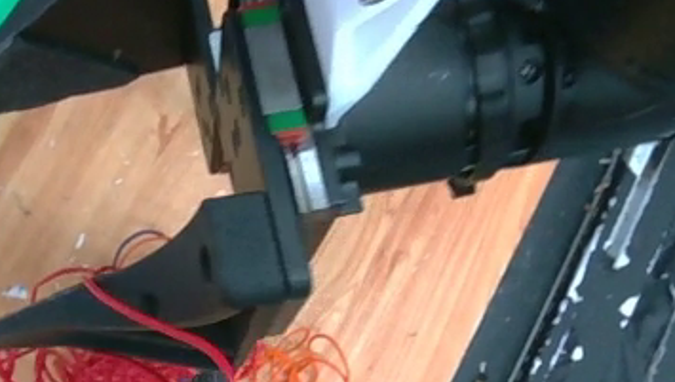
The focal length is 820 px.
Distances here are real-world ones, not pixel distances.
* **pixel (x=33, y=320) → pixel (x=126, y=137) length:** 24.2 cm.
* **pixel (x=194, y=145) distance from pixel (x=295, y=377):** 13.7 cm.
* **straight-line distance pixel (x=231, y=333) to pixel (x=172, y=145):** 26.0 cm.
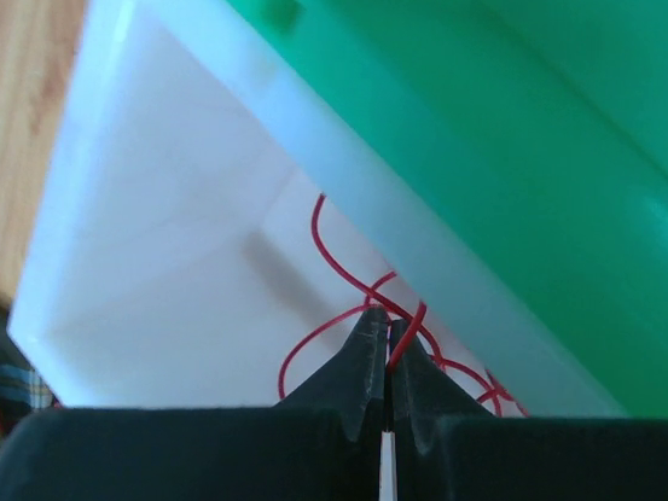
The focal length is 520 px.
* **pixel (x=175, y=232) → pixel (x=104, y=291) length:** 2.4 cm.
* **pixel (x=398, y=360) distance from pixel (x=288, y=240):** 9.0 cm.
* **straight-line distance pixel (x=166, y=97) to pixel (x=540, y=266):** 7.7 cm.
